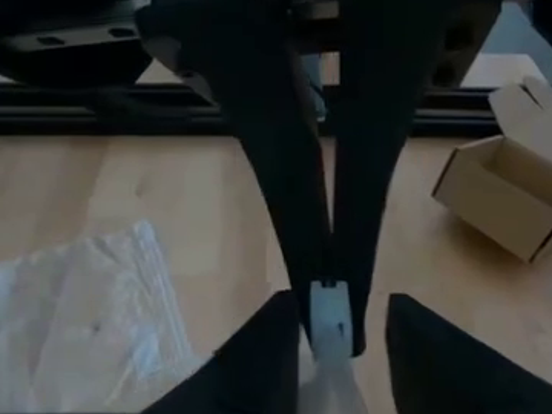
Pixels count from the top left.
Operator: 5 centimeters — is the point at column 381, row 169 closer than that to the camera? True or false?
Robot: False.
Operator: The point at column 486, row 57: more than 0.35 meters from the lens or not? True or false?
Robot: True.
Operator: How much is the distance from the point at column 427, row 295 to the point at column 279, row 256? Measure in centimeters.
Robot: Roughly 13.1 centimeters.
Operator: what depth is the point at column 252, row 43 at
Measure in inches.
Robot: Roughly 3.9 inches.
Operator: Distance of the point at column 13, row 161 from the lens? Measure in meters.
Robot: Roughly 0.523 meters.
